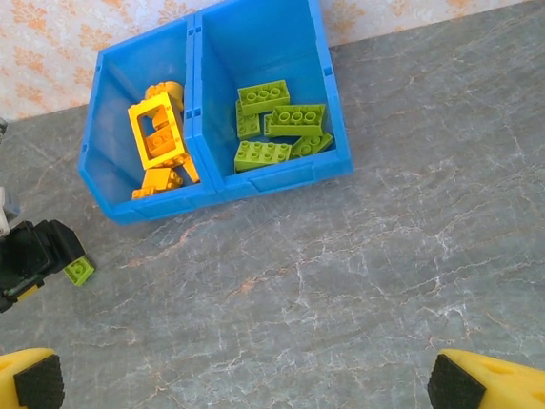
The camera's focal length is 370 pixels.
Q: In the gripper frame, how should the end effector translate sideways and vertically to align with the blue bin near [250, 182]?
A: 0.6 cm to the right, then 6.6 cm down
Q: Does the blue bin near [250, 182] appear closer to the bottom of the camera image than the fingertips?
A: no
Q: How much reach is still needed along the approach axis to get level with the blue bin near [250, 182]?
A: ~32.7 cm
